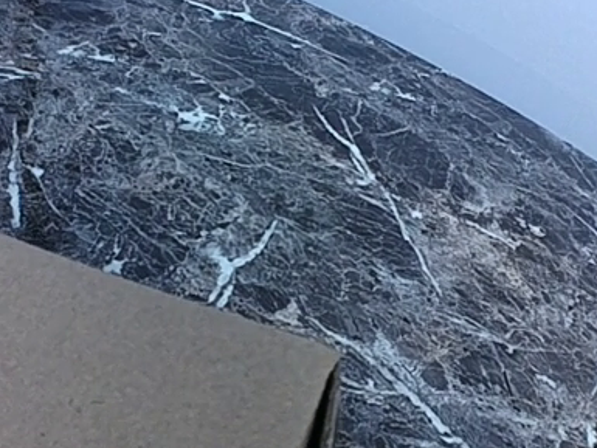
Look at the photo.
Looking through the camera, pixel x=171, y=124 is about 0.33m away.
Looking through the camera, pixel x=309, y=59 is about 0.44m away.
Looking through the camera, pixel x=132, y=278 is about 0.25m away.
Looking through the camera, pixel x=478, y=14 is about 0.48m away.
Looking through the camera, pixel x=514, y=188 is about 0.41m away.
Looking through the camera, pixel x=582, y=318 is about 0.33m away.
